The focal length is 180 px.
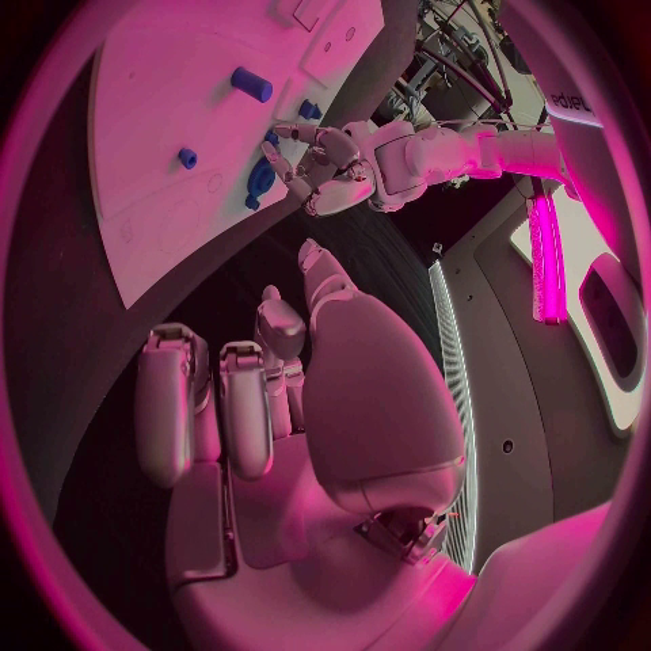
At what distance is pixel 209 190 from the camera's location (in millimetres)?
179

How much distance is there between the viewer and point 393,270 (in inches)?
74.10

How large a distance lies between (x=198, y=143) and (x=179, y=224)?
0.268 feet

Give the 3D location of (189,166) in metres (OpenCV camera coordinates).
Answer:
(-0.110, -0.107, 0.108)

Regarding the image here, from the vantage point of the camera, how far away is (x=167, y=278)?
21.1 centimetres

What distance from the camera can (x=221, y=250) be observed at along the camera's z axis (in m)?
0.318

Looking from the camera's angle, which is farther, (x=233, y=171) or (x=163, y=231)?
(x=233, y=171)

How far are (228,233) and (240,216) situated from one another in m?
0.040

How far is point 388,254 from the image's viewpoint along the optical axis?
6.363 ft

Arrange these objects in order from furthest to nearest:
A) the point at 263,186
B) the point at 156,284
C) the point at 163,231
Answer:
the point at 263,186
the point at 156,284
the point at 163,231

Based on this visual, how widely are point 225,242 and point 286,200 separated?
24.0 centimetres

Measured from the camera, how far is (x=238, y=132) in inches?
6.01

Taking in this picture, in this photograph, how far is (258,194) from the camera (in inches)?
10.47

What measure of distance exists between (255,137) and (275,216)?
11.92 inches

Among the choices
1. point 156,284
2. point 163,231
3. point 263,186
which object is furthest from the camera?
point 263,186

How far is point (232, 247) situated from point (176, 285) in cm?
14.7

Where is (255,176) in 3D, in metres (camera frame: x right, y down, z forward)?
(-0.098, -0.181, 0.235)

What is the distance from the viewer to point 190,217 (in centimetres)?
17.7

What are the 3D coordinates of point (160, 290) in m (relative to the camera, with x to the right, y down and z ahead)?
(-0.234, -0.040, 0.207)

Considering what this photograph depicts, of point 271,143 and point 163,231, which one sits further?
point 271,143

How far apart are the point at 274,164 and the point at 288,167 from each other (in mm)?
21

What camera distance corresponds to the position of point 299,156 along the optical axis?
32.7 centimetres
